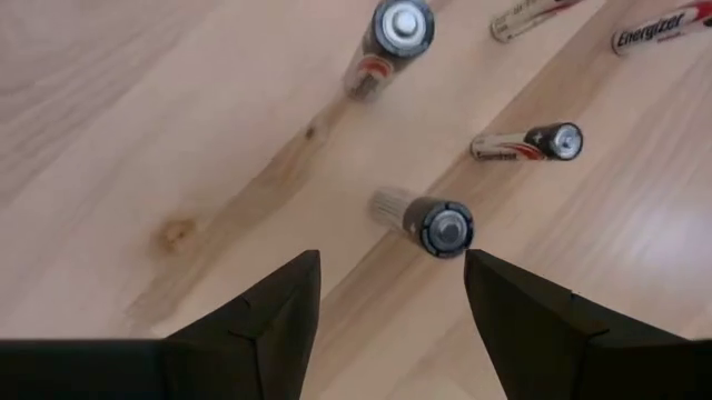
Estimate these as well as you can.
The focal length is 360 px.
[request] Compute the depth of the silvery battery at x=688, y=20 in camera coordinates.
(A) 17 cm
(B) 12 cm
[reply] (B) 12 cm
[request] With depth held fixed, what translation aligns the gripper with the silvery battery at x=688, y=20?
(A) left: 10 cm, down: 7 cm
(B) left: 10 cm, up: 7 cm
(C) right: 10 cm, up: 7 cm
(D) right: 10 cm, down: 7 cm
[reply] (C) right: 10 cm, up: 7 cm
